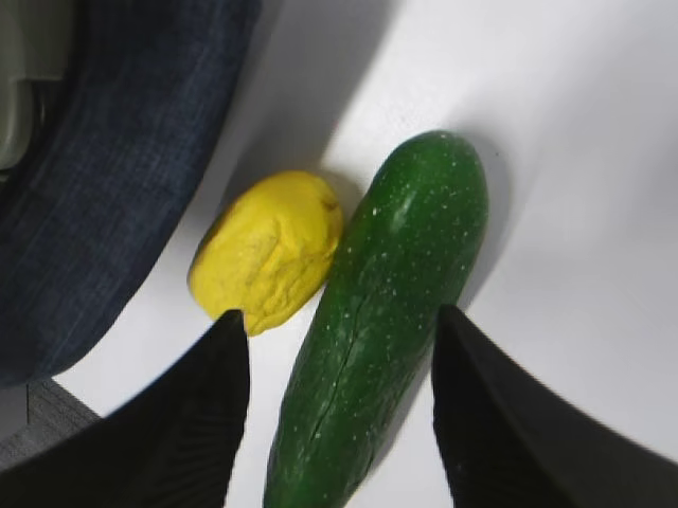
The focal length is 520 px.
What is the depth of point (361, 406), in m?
0.18
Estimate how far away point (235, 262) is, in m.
0.19
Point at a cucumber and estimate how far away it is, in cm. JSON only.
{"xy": [392, 308], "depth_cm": 17.7}
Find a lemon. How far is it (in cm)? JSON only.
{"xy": [270, 248], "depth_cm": 18.5}
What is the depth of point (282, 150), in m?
0.22
